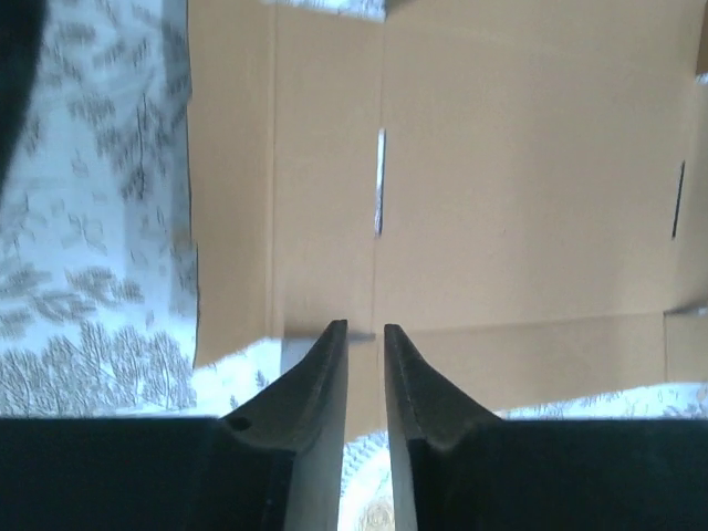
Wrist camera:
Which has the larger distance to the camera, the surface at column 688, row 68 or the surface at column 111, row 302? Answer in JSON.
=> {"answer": "surface at column 688, row 68"}
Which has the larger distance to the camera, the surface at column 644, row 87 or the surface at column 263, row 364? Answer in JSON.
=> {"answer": "surface at column 644, row 87"}
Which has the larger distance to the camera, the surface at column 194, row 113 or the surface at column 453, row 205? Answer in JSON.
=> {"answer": "surface at column 453, row 205"}
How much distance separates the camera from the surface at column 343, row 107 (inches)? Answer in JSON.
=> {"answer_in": 10.4}
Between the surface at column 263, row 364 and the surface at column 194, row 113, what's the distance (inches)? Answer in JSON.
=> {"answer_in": 5.5}
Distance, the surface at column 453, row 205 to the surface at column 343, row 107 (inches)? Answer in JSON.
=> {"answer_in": 3.5}
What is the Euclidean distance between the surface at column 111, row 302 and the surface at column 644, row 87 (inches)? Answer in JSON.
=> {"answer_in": 14.7}
